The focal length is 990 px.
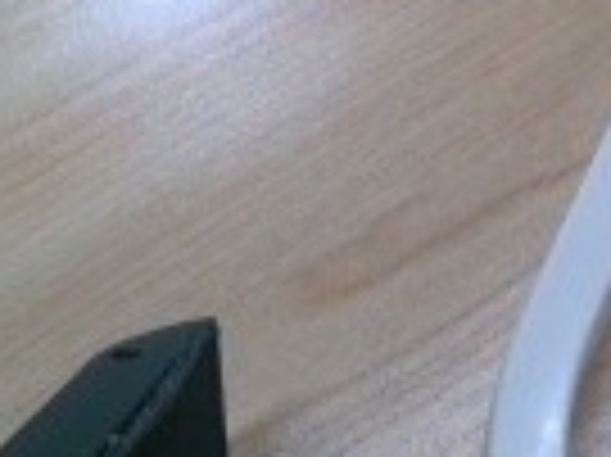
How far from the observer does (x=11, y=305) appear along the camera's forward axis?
0.412 feet

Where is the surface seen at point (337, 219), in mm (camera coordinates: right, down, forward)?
(4, -1, 126)

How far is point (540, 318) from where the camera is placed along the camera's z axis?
7.7cm

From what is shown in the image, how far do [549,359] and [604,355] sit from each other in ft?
0.121

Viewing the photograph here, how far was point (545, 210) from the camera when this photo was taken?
0.122m

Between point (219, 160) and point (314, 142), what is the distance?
1.3 centimetres

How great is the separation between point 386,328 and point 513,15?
54 millimetres

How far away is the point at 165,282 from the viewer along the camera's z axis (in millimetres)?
124

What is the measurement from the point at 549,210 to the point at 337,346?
3.2 cm

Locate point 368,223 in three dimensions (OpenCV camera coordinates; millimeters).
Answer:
(8, 0, 125)

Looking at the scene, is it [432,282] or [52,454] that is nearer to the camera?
[52,454]

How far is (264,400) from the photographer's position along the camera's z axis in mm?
113

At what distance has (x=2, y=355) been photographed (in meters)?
0.122

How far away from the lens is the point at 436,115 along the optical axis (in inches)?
5.25

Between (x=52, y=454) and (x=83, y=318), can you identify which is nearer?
(x=52, y=454)

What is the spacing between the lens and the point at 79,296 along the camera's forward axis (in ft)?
0.410

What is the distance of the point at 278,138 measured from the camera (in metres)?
0.135

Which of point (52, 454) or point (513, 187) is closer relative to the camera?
point (52, 454)

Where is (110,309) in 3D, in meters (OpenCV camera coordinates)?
(-0.023, 0.010, 0.123)
